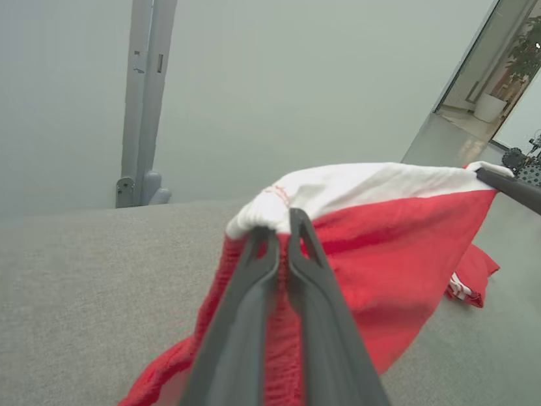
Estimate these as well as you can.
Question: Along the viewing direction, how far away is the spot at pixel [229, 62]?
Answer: Close to 663 mm.

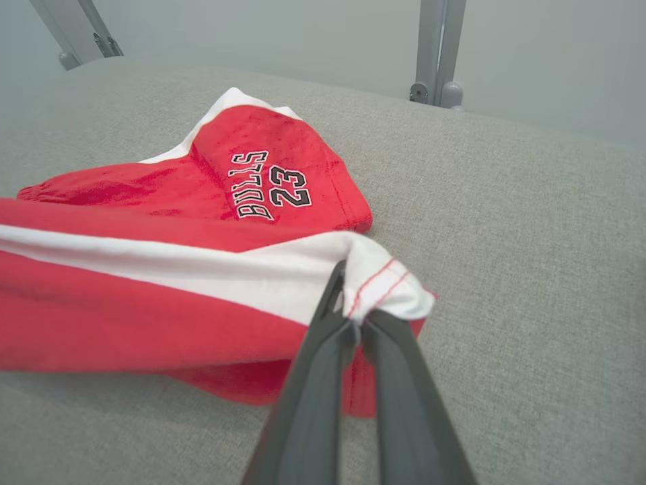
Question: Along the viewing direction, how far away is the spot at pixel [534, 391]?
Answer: Close to 173 mm.

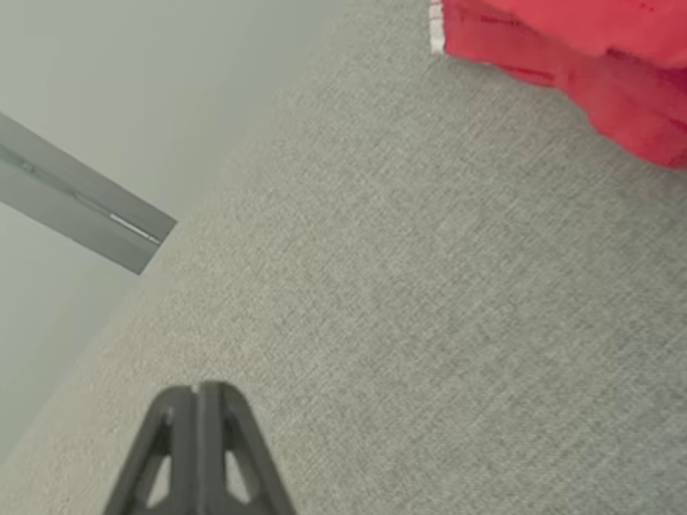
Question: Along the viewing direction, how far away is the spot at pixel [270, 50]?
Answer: Close to 723 mm.

